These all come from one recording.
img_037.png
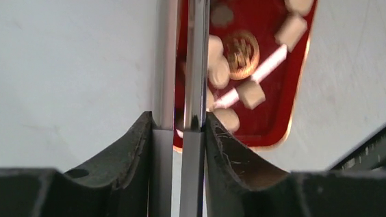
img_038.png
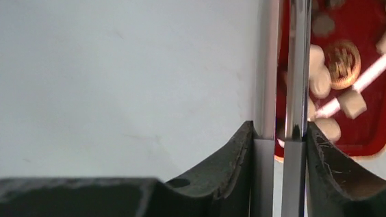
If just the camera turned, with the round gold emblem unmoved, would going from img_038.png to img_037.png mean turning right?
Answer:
Yes.
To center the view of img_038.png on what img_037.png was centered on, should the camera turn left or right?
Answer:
Right.
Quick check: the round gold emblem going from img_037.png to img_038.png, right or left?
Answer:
Right.
